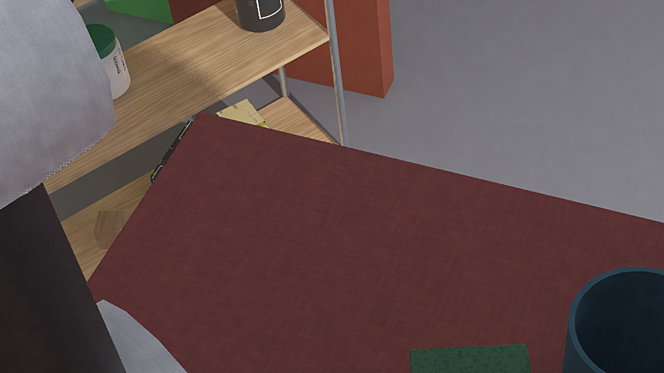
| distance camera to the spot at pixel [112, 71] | 162.0 centimeters |
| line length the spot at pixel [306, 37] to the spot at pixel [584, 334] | 116.5 centimeters |
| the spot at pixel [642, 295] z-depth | 59.2 centimeters |
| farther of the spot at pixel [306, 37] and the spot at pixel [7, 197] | the spot at pixel [306, 37] |
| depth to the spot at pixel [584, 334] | 60.6 centimeters |
